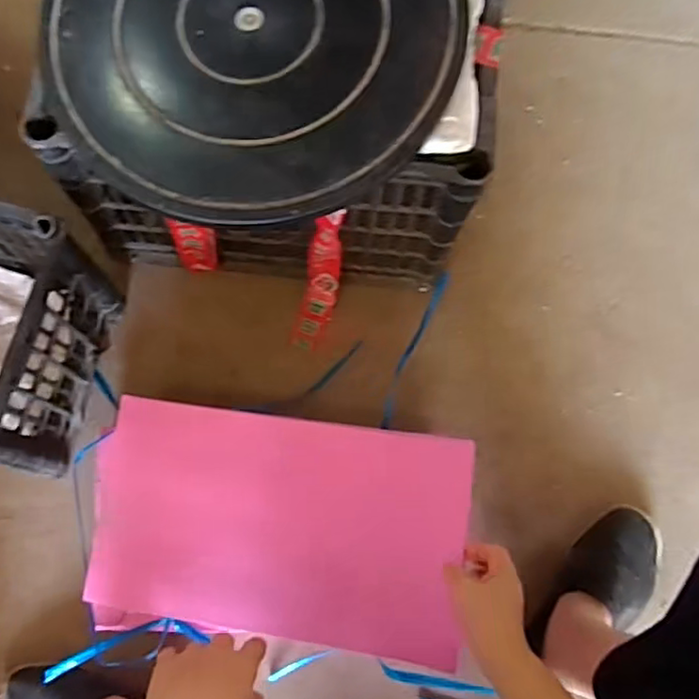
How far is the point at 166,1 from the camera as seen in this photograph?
1.956 ft

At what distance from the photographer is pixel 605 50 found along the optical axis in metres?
0.964

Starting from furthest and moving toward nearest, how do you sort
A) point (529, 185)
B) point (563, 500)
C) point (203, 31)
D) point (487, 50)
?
point (529, 185), point (563, 500), point (487, 50), point (203, 31)

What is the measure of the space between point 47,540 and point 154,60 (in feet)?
1.914

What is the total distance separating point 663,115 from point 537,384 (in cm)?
42.5

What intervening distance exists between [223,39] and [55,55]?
157 mm

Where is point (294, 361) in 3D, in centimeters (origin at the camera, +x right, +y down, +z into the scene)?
(-7.7, 2.1, 81.1)

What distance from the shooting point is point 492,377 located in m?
0.817

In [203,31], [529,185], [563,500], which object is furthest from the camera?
[529,185]

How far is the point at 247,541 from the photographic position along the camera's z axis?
2.207ft

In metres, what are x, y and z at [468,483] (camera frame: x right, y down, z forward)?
(0.124, 0.149, 0.672)

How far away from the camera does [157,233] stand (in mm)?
790

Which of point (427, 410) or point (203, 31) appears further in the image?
point (427, 410)

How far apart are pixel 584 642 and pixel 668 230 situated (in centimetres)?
54.6

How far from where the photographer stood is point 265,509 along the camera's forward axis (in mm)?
687

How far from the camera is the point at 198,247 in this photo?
29.93 inches

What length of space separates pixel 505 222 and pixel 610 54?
0.298 m

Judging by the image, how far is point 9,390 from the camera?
1.895ft

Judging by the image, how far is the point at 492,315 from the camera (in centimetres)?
83.9

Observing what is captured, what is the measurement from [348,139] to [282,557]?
43.8 cm

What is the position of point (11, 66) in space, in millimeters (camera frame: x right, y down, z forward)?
(-513, -420, 919)

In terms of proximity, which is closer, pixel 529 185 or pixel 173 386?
pixel 173 386

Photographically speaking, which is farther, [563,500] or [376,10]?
[563,500]
